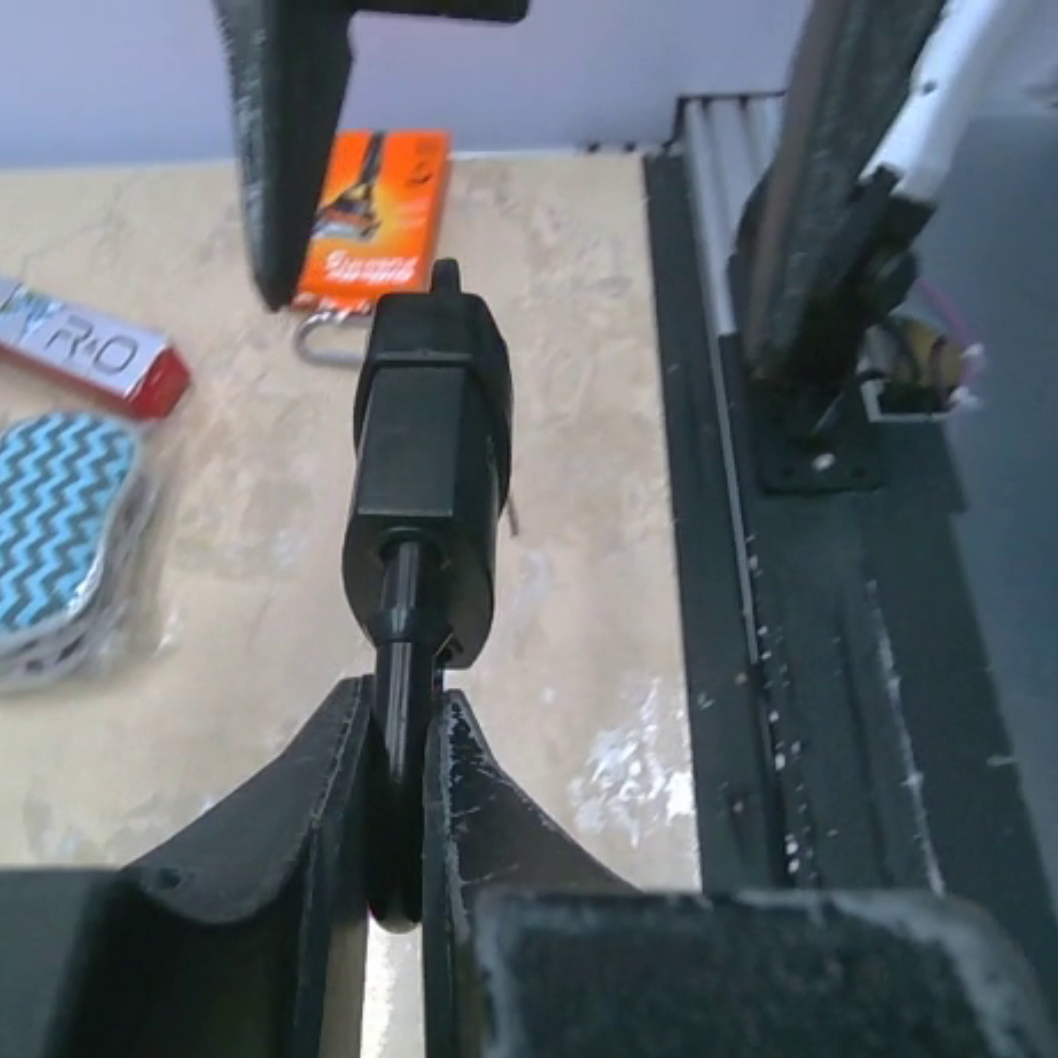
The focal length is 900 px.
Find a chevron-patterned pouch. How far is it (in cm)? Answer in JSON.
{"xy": [30, 597], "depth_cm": 45.4}
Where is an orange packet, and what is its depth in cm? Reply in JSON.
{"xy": [377, 219], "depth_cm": 64.8}
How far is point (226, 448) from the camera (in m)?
0.573
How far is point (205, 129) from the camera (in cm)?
75.8
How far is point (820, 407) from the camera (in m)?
0.533
